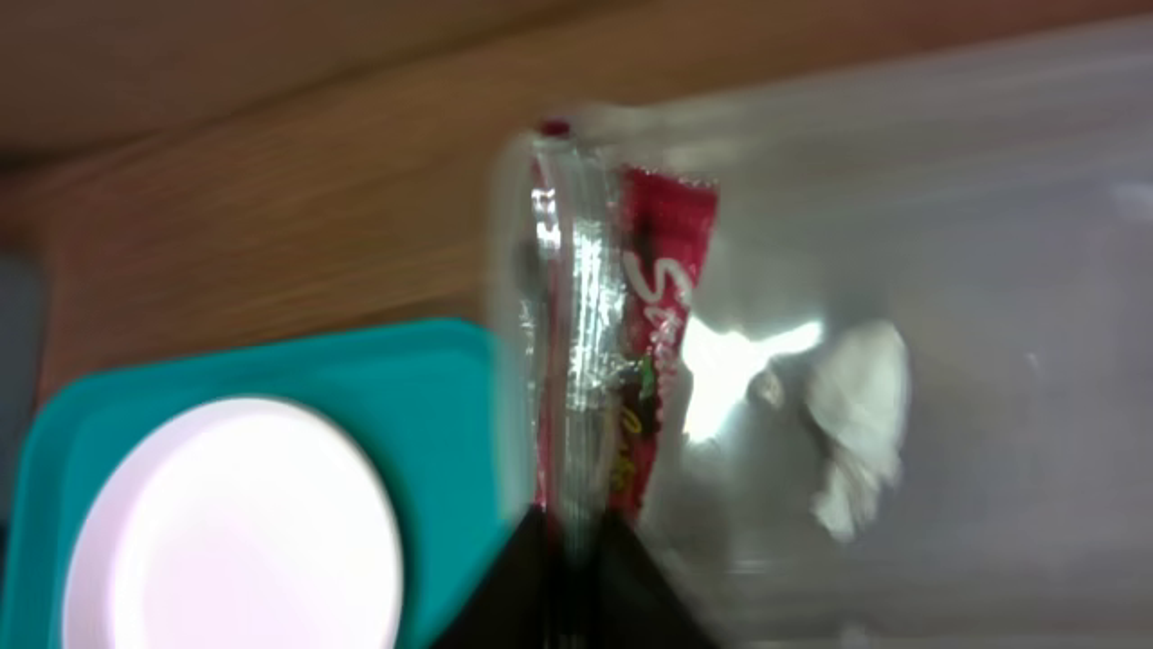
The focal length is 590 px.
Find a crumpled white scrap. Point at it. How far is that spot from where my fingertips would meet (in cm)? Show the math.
Where the fingertips would meet: pixel (570, 537), depth ≈ 9.5 cm
Crumpled white scrap: pixel (862, 426), depth ≈ 23.6 cm
Ahead = object depth − fingertip depth = 23.6 − 9.5 = 14.1 cm
Right of the fingertips ≈ 11.8 cm
Down from the fingertips ≈ 0.7 cm
Distance = √(ahead² + right² + down²) = √(14.1² + 11.8² + 0.7²) = 18.4 cm
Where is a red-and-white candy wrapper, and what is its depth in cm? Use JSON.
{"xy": [604, 341], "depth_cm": 8.3}
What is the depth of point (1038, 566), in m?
0.24
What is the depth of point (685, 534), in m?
0.27
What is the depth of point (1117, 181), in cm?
26.5
